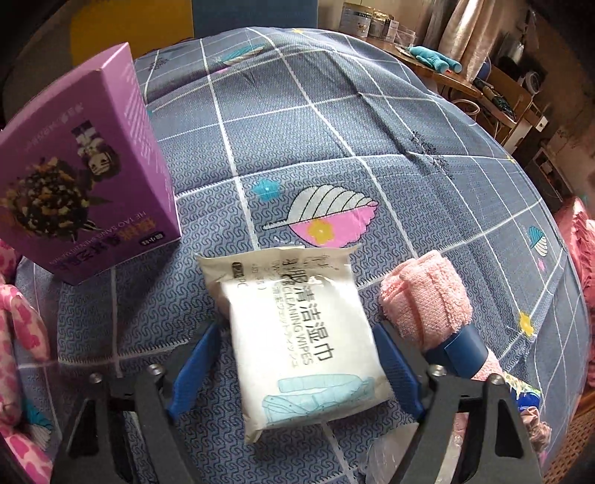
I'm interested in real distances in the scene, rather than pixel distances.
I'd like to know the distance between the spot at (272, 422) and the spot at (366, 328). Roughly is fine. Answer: about 2 inches
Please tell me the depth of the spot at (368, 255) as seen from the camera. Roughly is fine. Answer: about 6 inches
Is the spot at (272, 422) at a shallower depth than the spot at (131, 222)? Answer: yes
